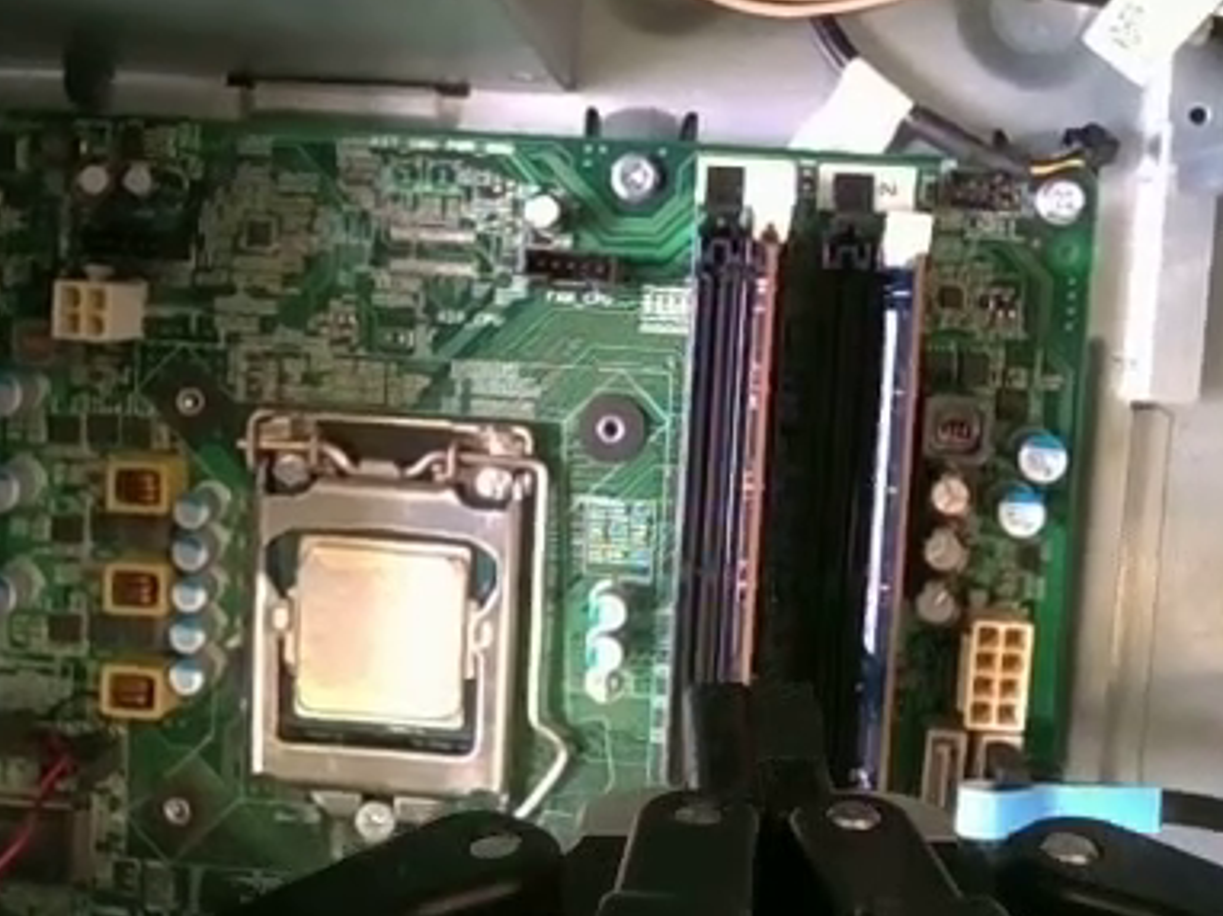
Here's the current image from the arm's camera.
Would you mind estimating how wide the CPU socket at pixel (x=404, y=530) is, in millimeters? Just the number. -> 49
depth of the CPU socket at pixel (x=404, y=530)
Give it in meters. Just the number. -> 0.219
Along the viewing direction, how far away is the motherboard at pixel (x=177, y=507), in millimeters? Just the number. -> 218
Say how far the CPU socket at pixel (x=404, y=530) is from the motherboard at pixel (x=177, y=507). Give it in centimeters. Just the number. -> 3.9
